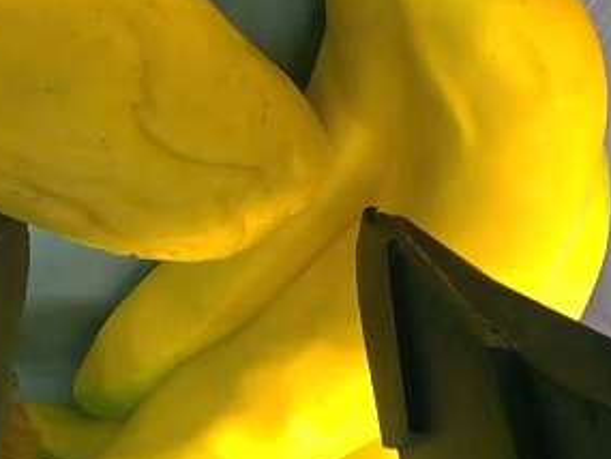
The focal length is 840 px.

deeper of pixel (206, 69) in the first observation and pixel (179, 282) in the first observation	pixel (179, 282) in the first observation
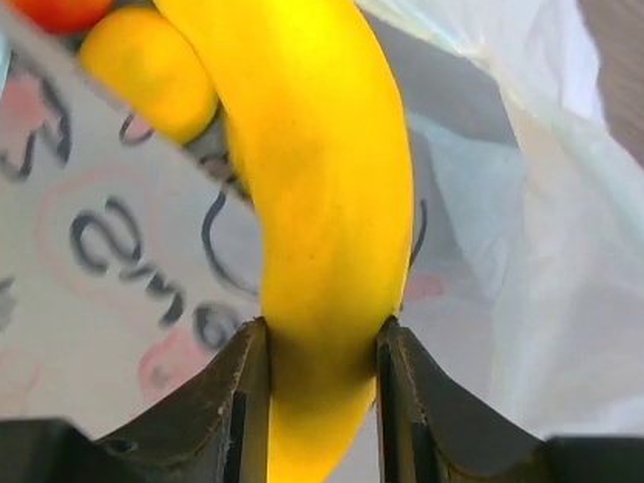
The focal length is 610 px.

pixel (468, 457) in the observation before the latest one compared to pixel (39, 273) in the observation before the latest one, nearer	pixel (468, 457) in the observation before the latest one
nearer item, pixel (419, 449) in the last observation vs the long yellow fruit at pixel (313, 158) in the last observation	pixel (419, 449) in the last observation
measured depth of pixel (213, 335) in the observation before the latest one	19.1 cm
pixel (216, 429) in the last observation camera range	8.1 cm
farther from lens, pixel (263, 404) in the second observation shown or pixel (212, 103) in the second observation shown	pixel (212, 103) in the second observation shown
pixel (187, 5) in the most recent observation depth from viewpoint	12.6 cm
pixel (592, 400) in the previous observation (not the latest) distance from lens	7.1 cm
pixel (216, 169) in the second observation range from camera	35.8 cm
